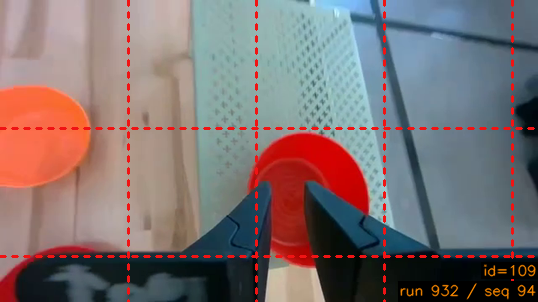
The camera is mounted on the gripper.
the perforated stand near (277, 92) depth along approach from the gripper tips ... 0.22m.
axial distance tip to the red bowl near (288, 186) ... 0.16m.
